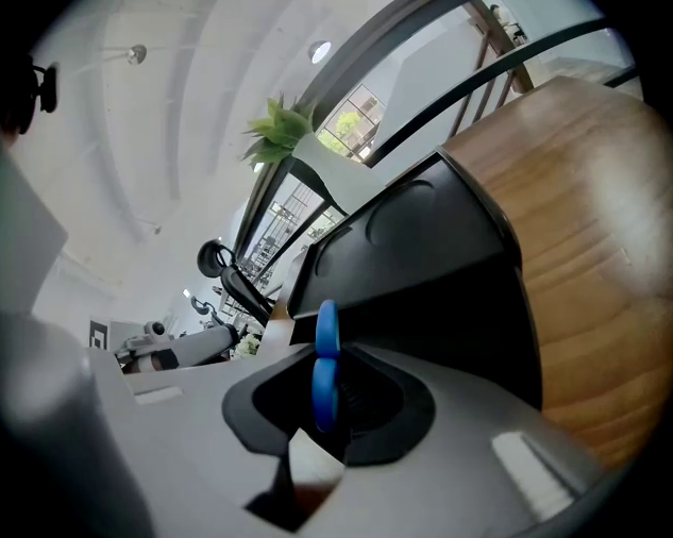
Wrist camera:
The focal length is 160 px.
**What depth does the camera see the container at pixel (421, 263) at? Reply in plain English.**
The container at pixel (421, 263) sits 10.7 centimetres from the camera.

**What depth does the camera see the point at (201, 174) at? Reply in plain English.**
The point at (201, 174) sits 350.5 centimetres from the camera.

**What depth does the camera see the point at (291, 158) at? Reply in plain English.**
The point at (291, 158) sits 39.8 centimetres from the camera.

**What depth does the camera see the point at (407, 236) at? Reply in plain English.**
The point at (407, 236) sits 12.8 centimetres from the camera.

**What depth does the camera see the point at (458, 186) at? Reply in plain English.**
The point at (458, 186) sits 10.2 centimetres from the camera.

**What depth does the camera see the point at (471, 244) at? Reply in plain English.**
The point at (471, 244) sits 8.1 centimetres from the camera.

